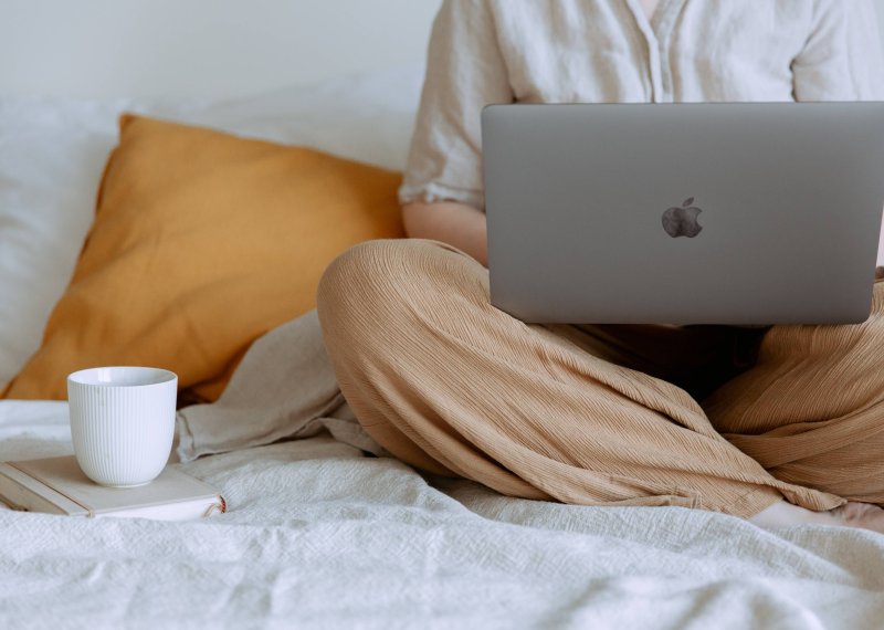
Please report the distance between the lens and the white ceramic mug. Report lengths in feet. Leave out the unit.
4.3
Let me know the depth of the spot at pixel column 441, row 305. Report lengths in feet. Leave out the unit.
4.5
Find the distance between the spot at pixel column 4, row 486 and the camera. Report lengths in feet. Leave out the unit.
4.5
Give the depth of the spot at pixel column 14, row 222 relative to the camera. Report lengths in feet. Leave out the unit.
5.9
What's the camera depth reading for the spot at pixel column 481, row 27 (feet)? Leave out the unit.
5.6
